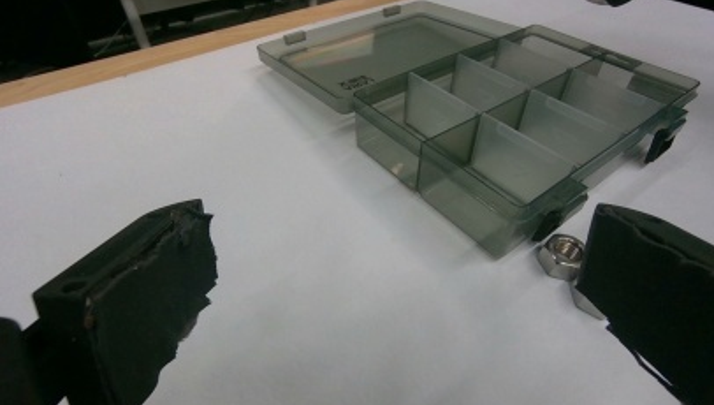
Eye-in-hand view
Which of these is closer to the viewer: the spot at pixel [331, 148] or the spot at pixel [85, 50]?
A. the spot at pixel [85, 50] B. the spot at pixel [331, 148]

B

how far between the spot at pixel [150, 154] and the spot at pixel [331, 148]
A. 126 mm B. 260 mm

A

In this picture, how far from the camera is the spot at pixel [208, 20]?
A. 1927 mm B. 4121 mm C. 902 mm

A

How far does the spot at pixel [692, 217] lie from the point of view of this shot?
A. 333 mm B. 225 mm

B

